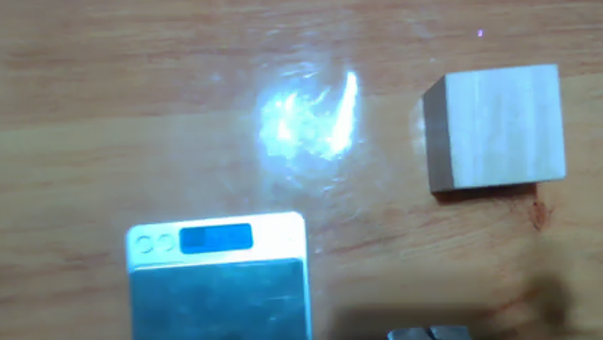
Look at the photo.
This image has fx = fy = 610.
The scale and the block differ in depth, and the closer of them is the block.
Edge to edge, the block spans 7.6 centimeters.
